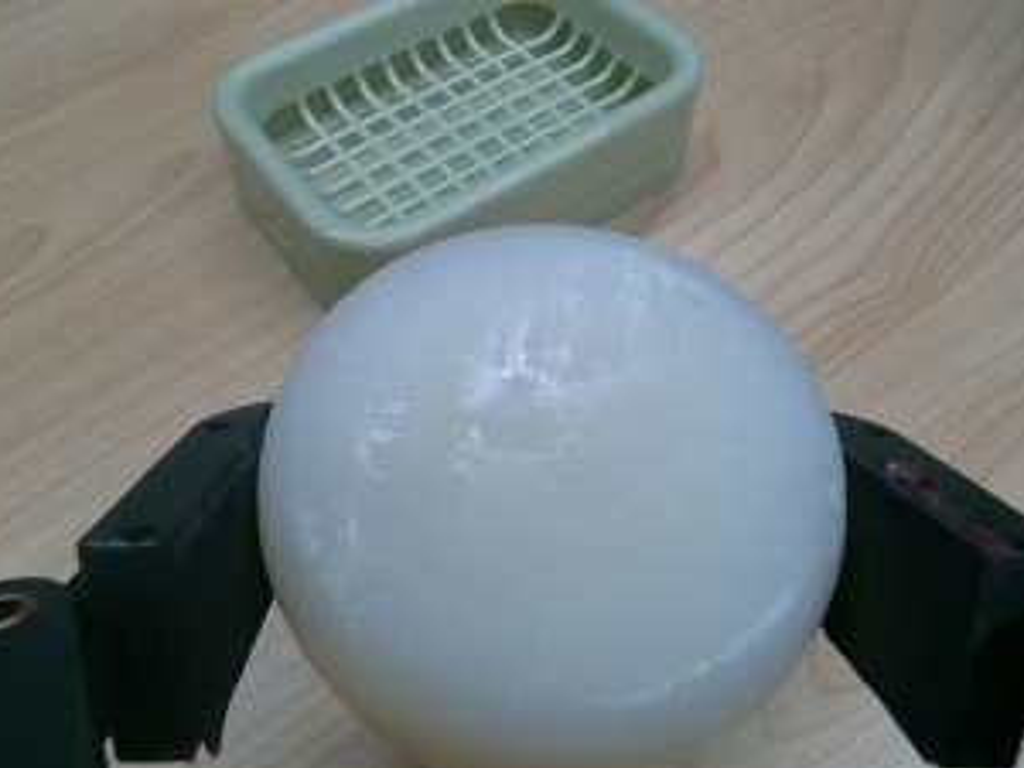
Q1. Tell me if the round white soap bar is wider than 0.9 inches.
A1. Yes.

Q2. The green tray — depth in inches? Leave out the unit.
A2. 8.7

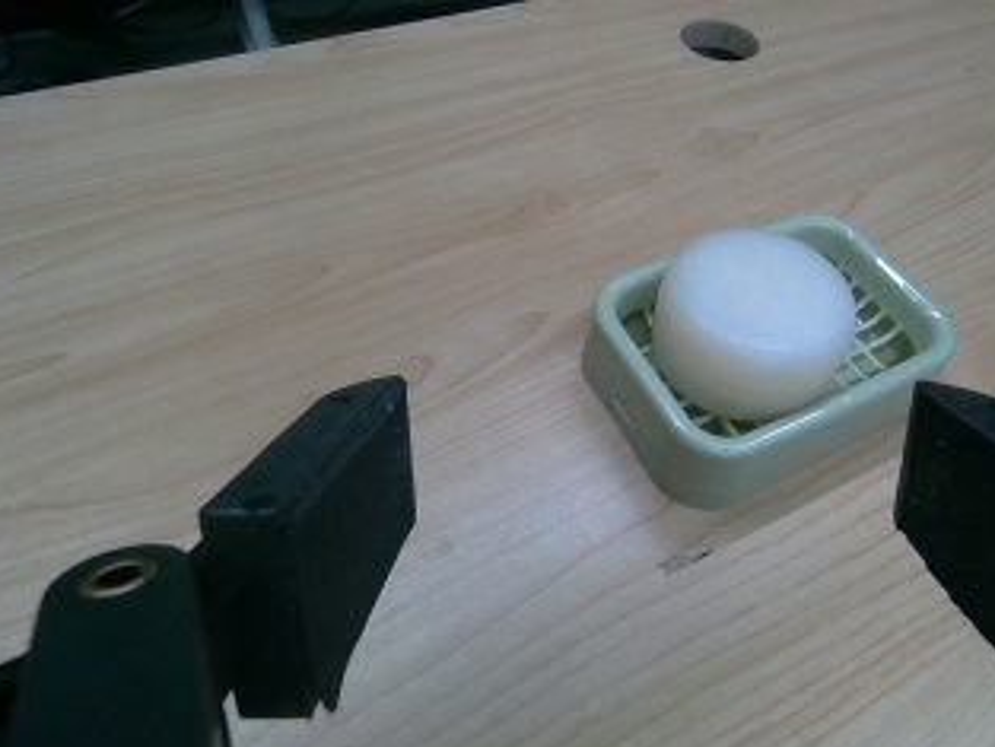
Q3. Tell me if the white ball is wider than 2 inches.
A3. Yes.

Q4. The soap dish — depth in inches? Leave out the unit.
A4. 8.4

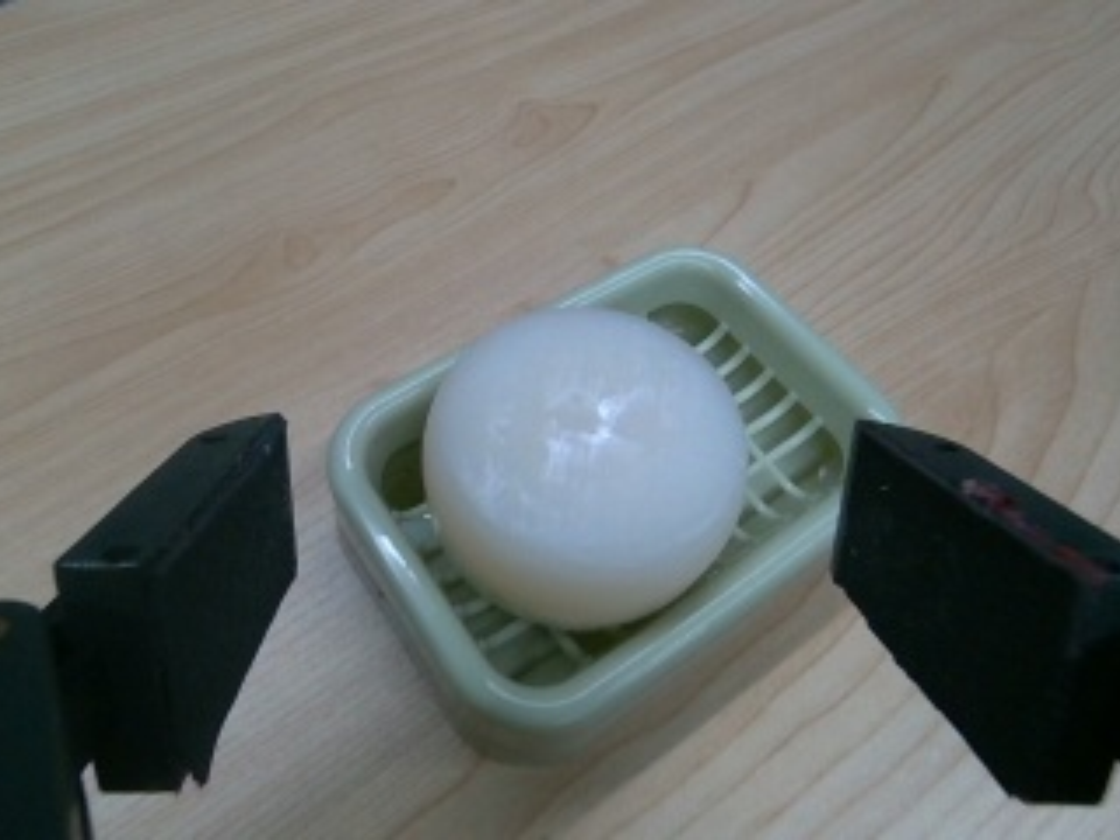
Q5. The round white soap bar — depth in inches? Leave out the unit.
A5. 5.7

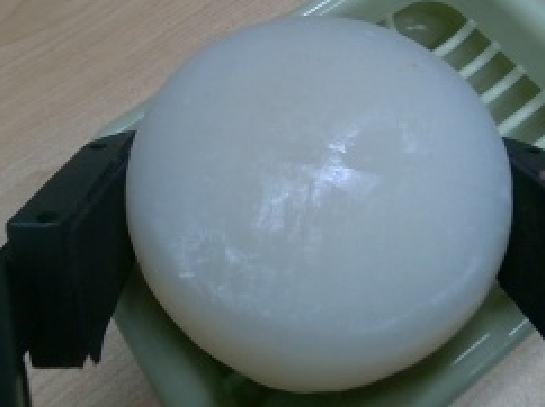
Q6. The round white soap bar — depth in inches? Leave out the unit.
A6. 2.6

